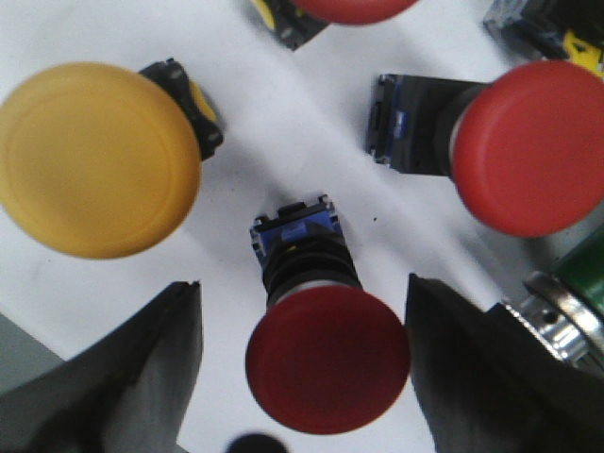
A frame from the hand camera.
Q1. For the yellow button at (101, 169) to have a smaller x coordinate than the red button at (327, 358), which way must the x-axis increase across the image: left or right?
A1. Right.

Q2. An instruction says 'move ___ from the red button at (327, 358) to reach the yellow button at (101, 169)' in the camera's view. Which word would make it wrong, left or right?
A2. Right.

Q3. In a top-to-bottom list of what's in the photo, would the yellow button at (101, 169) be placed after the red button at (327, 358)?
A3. No.

